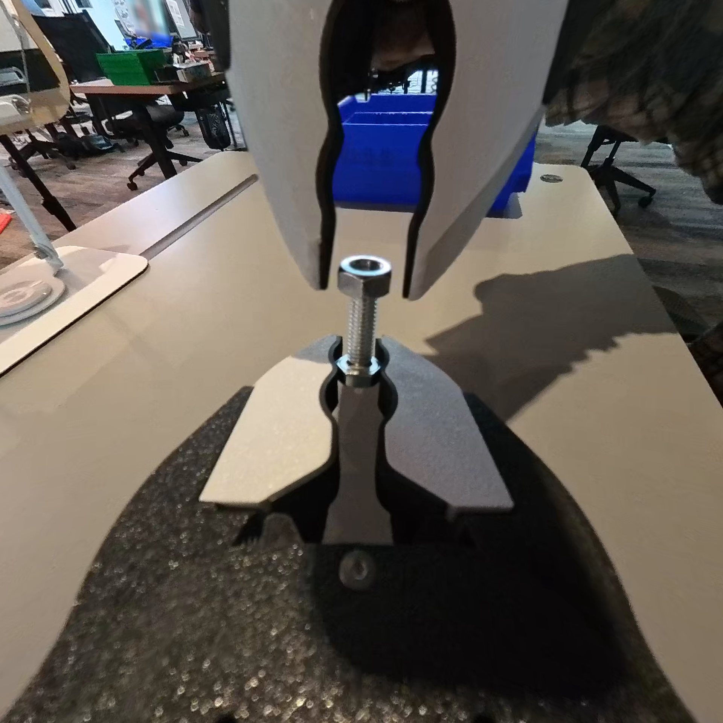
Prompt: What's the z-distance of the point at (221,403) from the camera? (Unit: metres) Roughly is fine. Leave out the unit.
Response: 0.24

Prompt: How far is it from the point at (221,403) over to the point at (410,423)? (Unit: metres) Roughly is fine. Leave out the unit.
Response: 0.20

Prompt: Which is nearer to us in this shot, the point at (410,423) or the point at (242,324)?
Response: point at (410,423)

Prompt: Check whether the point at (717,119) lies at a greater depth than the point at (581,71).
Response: Yes

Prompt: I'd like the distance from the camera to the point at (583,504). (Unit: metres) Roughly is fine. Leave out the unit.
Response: 0.18

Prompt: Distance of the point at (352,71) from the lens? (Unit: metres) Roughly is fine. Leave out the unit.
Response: 0.09

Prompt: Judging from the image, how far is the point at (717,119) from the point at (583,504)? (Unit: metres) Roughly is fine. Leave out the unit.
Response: 0.27

